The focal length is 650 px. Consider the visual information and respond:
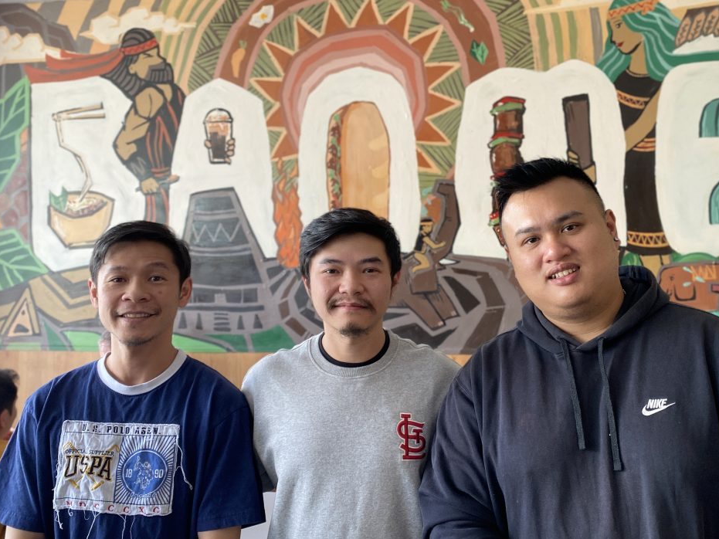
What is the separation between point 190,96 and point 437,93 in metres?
1.14

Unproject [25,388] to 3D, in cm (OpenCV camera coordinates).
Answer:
(-154, 55, 313)

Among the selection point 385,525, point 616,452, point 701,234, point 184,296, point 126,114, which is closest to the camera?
point 616,452

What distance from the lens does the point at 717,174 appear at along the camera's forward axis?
2576mm

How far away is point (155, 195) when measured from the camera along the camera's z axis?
3050 mm

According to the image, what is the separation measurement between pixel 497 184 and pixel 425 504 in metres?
0.67

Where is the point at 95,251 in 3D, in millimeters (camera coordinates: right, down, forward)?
(-625, -44, 1585)

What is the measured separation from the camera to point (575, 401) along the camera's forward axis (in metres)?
1.20

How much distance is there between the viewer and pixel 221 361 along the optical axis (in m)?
2.96

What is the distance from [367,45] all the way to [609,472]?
2233 mm

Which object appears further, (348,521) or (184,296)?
(184,296)

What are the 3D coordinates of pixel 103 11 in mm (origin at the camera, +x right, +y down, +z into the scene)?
(-1205, -1219, 3110)

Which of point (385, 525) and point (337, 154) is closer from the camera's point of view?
point (385, 525)

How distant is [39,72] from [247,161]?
1.13 m

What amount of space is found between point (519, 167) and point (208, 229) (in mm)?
1951

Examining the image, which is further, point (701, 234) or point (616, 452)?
point (701, 234)

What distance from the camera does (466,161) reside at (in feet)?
9.13

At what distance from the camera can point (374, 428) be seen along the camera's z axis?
1.43 m

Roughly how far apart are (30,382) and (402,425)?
2.35 metres

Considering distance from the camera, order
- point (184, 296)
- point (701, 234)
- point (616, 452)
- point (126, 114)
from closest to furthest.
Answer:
point (616, 452) < point (184, 296) < point (701, 234) < point (126, 114)

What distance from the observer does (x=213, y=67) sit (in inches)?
118

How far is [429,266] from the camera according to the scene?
281 centimetres

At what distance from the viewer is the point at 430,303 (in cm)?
280
